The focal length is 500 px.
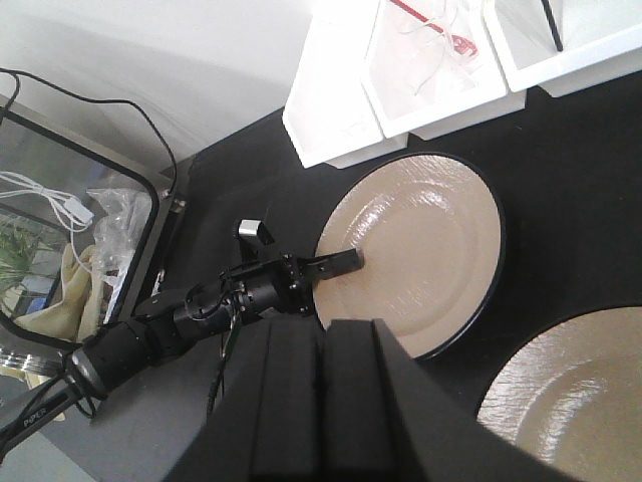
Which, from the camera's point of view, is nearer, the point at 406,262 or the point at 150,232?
the point at 406,262

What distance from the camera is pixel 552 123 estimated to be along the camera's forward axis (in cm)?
48.9

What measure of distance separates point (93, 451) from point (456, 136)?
874mm

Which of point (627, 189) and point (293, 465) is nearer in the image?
point (293, 465)

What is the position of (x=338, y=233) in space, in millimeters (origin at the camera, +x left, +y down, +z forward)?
(-21, 9, 565)

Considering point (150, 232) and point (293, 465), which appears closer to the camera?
point (293, 465)

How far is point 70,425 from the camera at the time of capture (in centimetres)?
109.4

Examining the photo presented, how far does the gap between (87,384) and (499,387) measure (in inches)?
15.42

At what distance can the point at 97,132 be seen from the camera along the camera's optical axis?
1252 millimetres

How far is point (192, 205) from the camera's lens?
1.13 meters

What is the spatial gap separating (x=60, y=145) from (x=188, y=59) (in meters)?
0.33

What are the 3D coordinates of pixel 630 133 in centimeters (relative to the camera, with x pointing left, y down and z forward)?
(-26.3, -7.9, 42.3)

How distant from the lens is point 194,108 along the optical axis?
3.575 ft

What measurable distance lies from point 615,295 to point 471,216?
4.88 inches

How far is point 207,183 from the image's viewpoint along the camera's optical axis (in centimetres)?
112.1

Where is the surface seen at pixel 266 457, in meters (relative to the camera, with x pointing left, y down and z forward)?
(0.008, 0.034, 0.073)

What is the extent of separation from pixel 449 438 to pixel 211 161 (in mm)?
1136

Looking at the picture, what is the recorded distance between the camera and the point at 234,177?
1.02 m

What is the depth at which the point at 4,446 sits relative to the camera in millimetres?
470

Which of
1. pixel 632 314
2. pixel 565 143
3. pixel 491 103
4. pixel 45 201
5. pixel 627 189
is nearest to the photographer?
pixel 632 314

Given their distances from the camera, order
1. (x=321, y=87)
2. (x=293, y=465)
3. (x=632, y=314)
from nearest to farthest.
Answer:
1. (x=293, y=465)
2. (x=632, y=314)
3. (x=321, y=87)

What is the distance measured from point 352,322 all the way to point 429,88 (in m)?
0.52

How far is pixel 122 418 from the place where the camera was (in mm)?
916
